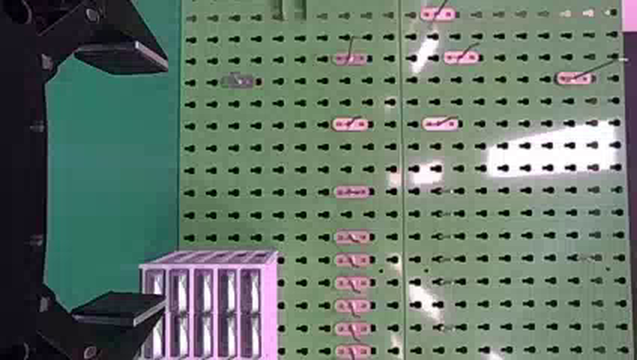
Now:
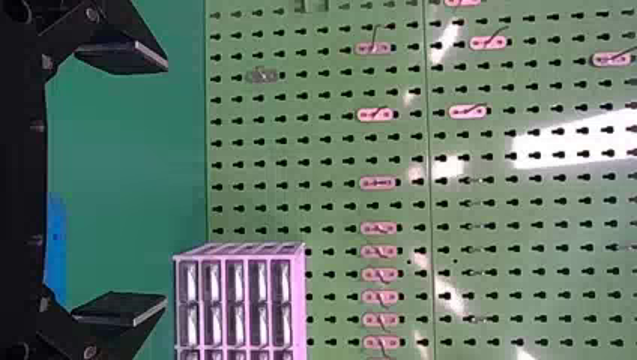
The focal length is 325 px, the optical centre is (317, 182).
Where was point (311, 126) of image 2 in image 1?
[287, 134]
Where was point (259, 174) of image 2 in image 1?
[232, 181]
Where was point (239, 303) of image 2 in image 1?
[207, 313]
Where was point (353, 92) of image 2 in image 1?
[329, 101]
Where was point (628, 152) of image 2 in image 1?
[589, 167]
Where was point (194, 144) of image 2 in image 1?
[166, 150]
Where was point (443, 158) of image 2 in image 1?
[416, 168]
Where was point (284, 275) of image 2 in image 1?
[254, 284]
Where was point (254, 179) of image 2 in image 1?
[228, 186]
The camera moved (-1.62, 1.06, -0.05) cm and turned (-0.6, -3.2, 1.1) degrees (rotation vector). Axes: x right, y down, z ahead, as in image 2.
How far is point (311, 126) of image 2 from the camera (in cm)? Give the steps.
In image 1: (287, 134)
Lens distortion: small
Corrected for the turn = (287, 134) rotated by (0.6, 3.2, -1.1) degrees = (304, 131)
Shift in x = 304 - 311 = -7 px, too small to triangulate
Depth by eye ≈ 72.7 cm
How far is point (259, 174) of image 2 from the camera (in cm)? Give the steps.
In image 1: (232, 181)
Lens distortion: small
Corrected for the turn = (232, 181) rotated by (0.6, 3.2, -1.1) degrees = (251, 179)
Shift in x = 251 - 259 = -8 px, too small to triangulate
Depth by eye ≈ 73.2 cm
